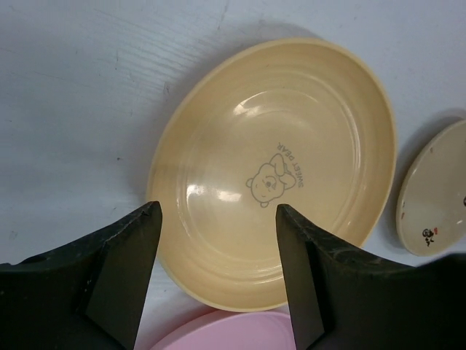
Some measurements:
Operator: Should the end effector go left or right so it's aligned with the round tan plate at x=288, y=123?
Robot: right
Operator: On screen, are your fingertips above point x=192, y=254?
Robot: yep
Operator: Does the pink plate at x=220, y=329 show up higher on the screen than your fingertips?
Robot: nope
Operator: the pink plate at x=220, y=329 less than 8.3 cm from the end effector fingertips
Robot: nope
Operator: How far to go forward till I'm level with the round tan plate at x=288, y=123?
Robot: 8.2 cm
